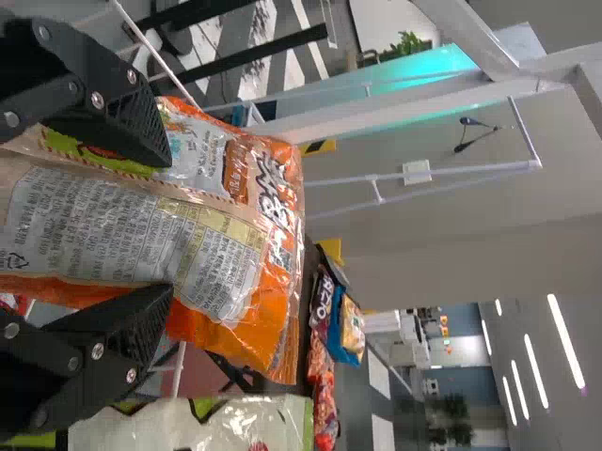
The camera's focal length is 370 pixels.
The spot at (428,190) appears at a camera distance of 144.0 centimeters.
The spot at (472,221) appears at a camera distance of 145.3 centimeters.
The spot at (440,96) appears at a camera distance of 23.4 centimeters.
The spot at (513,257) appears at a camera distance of 156.6 centimeters.
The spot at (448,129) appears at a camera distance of 166.5 centimeters.
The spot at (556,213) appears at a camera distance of 134.9 centimeters.
